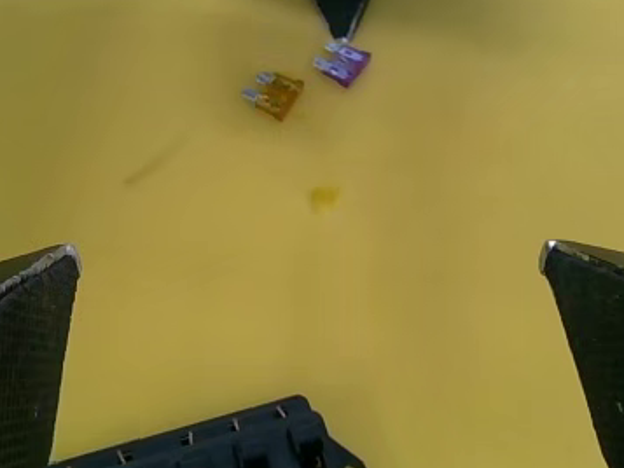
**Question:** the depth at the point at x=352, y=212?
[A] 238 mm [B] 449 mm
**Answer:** A

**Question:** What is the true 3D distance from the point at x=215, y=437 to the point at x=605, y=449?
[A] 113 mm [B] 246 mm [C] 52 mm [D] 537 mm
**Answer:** A

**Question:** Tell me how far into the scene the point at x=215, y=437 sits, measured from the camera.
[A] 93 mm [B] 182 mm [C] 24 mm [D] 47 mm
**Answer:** B

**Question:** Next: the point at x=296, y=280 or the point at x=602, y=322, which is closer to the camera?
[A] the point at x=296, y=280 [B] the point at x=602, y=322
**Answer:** B

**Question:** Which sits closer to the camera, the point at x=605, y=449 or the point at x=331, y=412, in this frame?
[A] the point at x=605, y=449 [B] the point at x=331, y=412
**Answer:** A

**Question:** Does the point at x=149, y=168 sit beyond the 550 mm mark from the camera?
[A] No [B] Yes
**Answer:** A

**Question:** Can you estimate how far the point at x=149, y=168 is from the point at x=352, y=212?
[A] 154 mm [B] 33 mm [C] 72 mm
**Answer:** C

